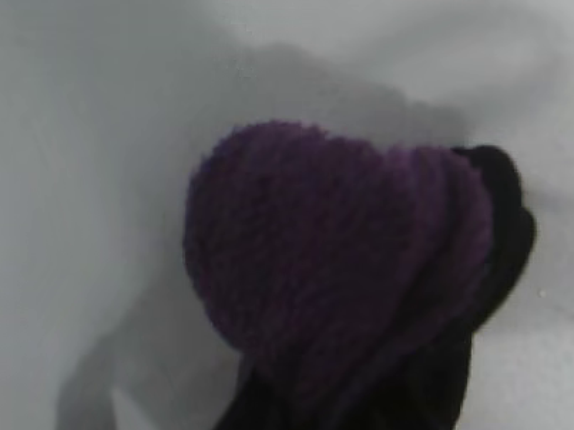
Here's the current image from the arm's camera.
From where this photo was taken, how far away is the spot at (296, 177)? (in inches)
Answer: 4.3 in
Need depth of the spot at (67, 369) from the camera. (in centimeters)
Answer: 17.6 cm
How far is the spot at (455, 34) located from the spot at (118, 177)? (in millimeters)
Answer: 77 mm
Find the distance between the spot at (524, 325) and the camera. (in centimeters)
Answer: 14.7 cm
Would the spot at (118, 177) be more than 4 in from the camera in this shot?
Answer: yes
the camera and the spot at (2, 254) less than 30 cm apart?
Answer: yes
